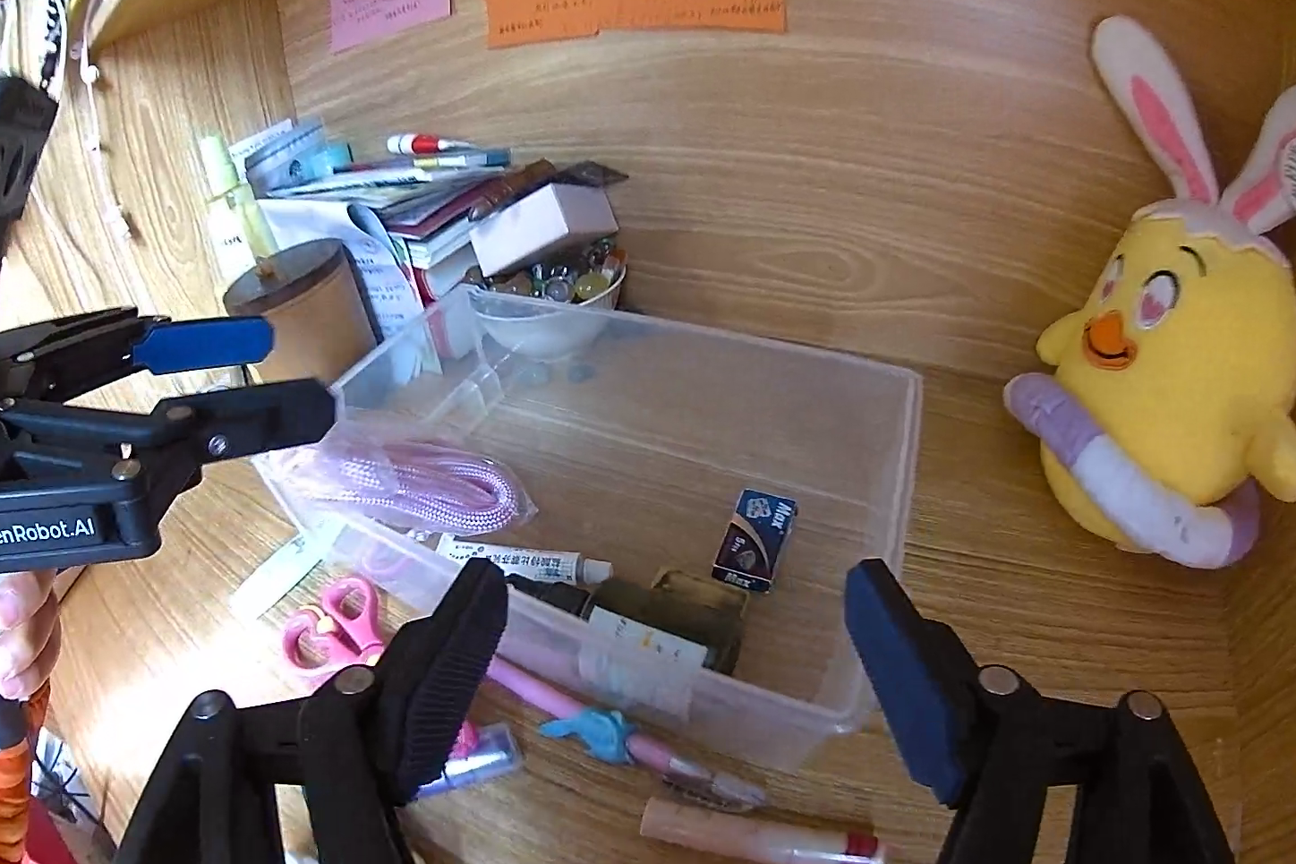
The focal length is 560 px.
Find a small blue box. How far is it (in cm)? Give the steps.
Location: (760, 527)
Edge pixels: (727, 530), (781, 548)
Apparent size = sqrt((781 - 727)^2 + (548 - 530)^2) = 57 px
Real size: about 2.6 cm
Distance = focal length * real size / apparent size = 560 * 2.6 / 57 = 25.5 cm
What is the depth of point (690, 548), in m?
0.25
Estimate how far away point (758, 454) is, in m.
0.29
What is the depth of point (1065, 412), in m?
0.20
